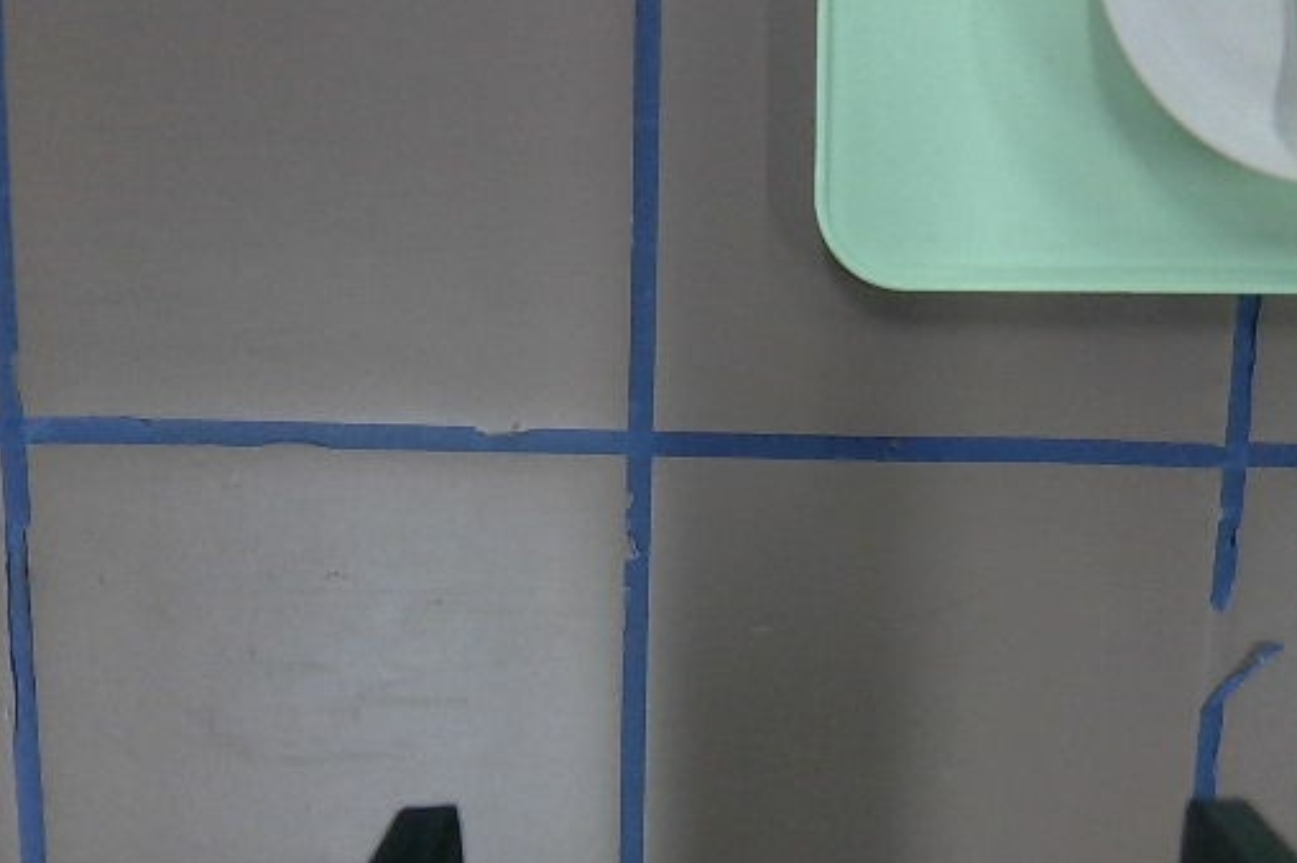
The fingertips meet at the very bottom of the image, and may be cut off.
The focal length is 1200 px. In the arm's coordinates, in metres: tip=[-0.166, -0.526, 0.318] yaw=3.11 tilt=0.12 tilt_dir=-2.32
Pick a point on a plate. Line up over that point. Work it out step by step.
Plate: at (1203, 19)
Where the gripper would land: (721, 549)
Gap right in the image ≈ 0.182 m
Gap up in the image ≈ 0.195 m
Image right, in the arm's axes = (cos(yaw), sin(yaw)) = (cos(3.11), sin(3.11)) = (-1.000, 0.032)
Image up, in the arm's axes = (-sin(yaw), cos(yaw)) = (-0.032, -1.000)
Move = gap right * image right + gap up * image up = 0.182 * (-1.000, 0.032) + 0.195 * (-0.032, -1.000) = (-0.188, -0.189) m
Target = tip + move = (-0.166, -0.526) + (-0.188, -0.189) = (-0.354, -0.715) m
Distance to move = sqrt((-0.188)^2 + (-0.189)^2) = 0.267 m
Lined up already (within 0.02 m)? 0.267 >= 0.02, so no
